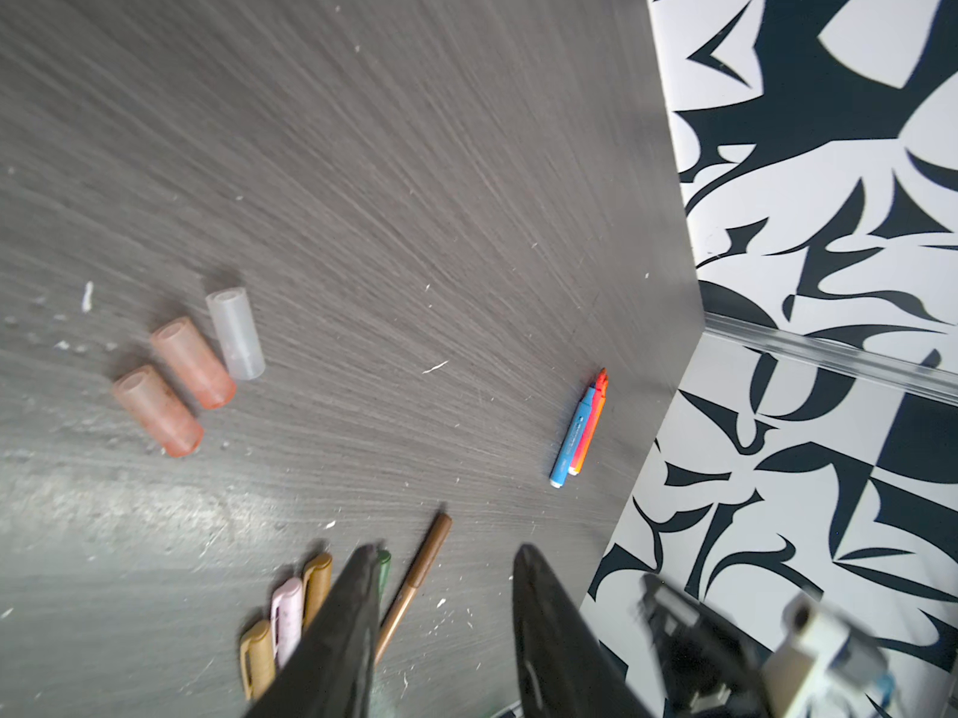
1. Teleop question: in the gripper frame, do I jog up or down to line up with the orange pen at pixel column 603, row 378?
down
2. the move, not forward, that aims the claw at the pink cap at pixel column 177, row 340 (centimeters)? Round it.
left: 10, up: 2
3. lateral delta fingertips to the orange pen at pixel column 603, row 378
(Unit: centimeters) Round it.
right: 20
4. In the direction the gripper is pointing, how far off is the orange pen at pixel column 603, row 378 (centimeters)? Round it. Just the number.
35
